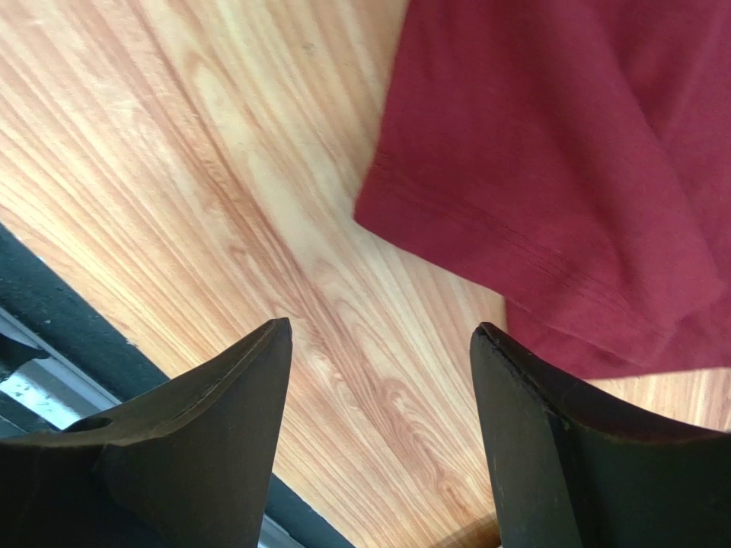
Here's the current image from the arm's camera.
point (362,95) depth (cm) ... 14.4
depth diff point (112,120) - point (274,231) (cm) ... -3.1
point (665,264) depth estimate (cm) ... 19.2
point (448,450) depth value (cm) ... 27.2
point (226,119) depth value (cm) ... 14.1
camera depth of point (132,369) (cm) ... 21.3
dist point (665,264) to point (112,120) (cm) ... 20.2
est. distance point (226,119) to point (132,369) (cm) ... 12.7
